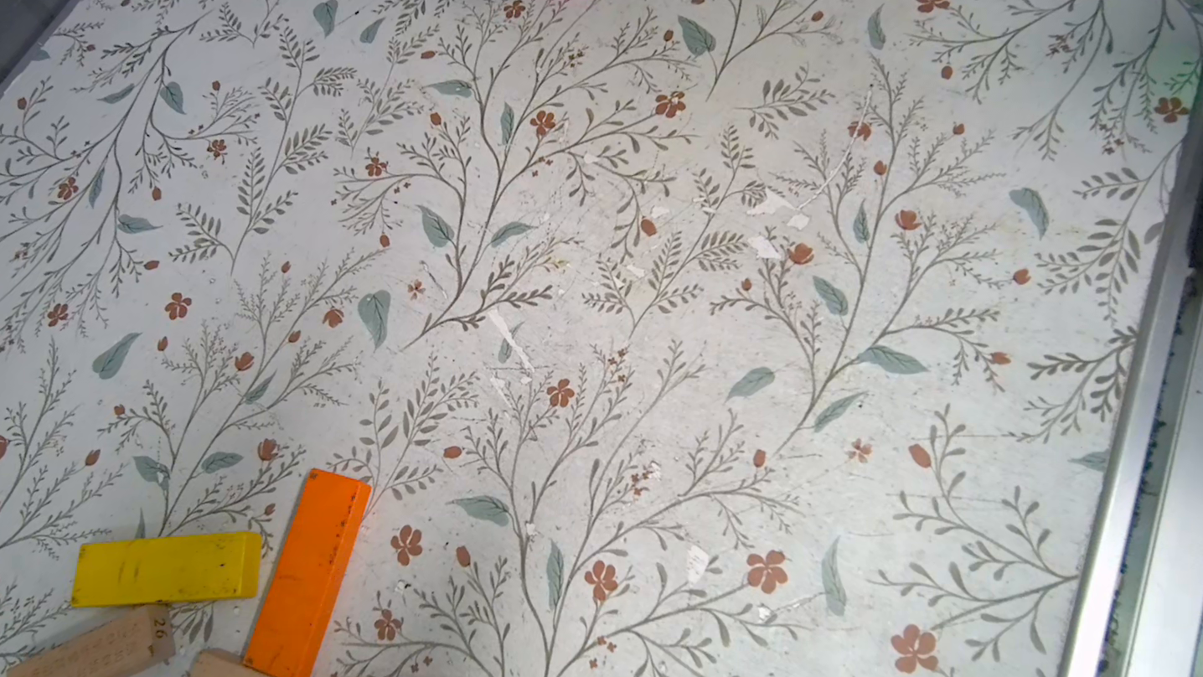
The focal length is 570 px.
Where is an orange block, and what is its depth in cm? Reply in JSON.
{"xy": [310, 589], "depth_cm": 26.3}
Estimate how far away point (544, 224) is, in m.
0.319
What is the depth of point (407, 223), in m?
0.331
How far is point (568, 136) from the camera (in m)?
0.334
